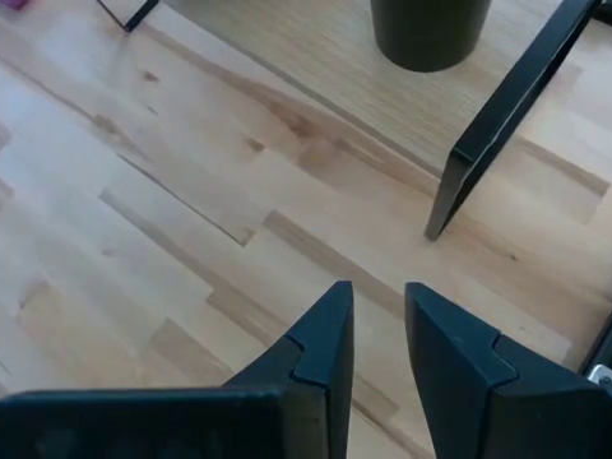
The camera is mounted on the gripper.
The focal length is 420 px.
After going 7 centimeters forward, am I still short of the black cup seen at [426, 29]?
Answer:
yes
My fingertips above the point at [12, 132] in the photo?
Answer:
no
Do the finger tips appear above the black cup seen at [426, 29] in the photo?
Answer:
no
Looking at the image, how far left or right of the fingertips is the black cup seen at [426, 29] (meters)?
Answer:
0.027 meters to the right
